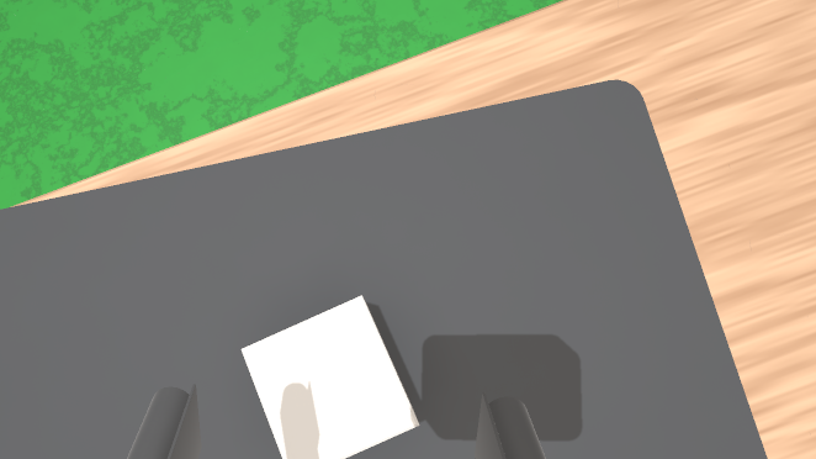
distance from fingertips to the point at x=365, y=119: 9.3 inches
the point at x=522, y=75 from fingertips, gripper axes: 4.2 inches right, 1.6 inches up and 9.6 inches forward
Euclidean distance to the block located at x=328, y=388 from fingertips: 4.8 inches
